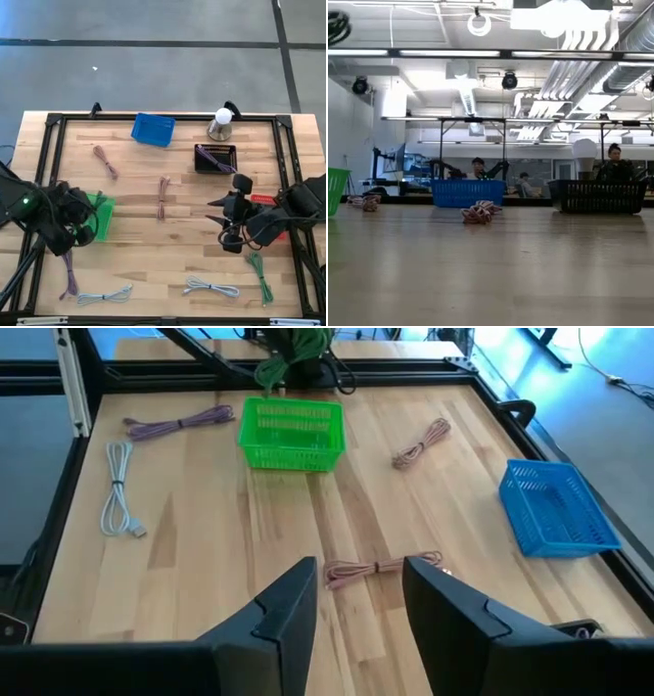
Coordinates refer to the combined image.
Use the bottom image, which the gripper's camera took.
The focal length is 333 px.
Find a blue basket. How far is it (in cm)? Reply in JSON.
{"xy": [557, 523], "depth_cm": 51.3}
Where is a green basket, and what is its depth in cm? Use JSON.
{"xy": [289, 433], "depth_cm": 56.2}
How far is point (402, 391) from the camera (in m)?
0.682
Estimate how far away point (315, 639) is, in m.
0.371
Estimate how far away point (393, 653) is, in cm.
37.2
